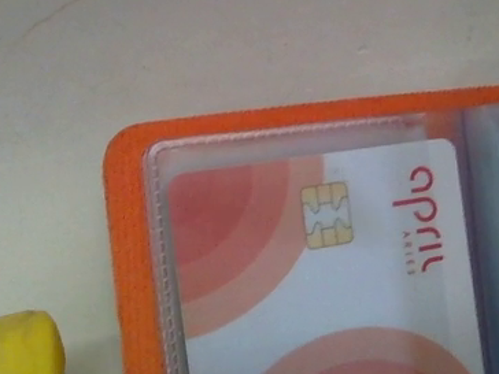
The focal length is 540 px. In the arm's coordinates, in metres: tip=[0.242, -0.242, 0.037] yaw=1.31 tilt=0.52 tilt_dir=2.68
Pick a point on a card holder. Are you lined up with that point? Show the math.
Card holder: at (128, 262)
Where the gripper would land: (319, 311)
Offset right in the picture ~ -0.039 m
Offset up in the picture ~ 0.010 m
Picture right, in the arm's axes = (cos(yaw), sin(yaw)) = (cos(1.31), sin(1.31)) = (0.258, 0.966)
Picture up, in the arm's axes = (-sin(yaw), cos(yaw)) = (-0.966, 0.258)
Move = offset right * picture right + offset up * picture up = -0.039 * (0.258, 0.966) + 0.010 * (-0.966, 0.258) = (-0.020, -0.035) m
New position = tip + move = (0.242, -0.242) + (-0.020, -0.035) = (0.222, -0.277) m
Distance to move = sqrt((-0.020)**2 + (-0.035)**2) = 0.040 m
Lined up (within 0.02 m)? 0.040 >= 0.02, so no
